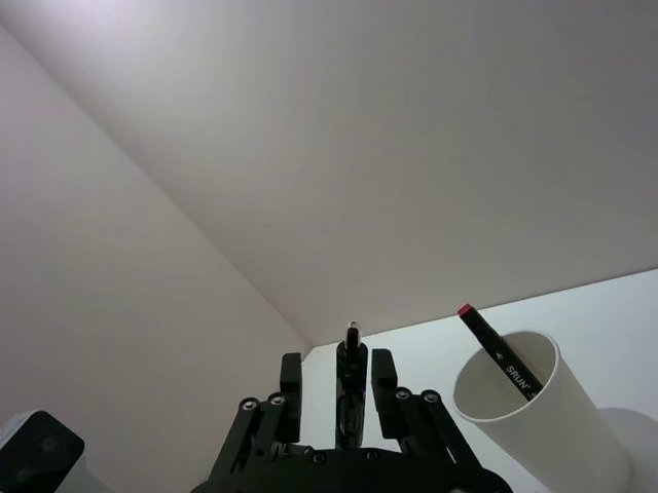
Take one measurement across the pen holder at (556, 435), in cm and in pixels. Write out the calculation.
True span ~ 6.8 cm
Edge pixels: (506, 450), (588, 398)
Span in the image = sqrt((588 - 506)**2 + (450 - 398)**2) = 97 px
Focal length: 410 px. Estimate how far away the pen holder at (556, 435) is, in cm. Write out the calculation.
Depth = focal length * true span / span in the image = 410 * 6.8 / 97 = 28.7 cm
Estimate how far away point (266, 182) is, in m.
0.733
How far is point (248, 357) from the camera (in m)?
0.964
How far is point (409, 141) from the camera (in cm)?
51.2
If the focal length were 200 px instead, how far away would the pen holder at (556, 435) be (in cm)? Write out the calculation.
Depth = focal length * true span / span in the image = 200 * 6.8 / 97 = 14.0 cm
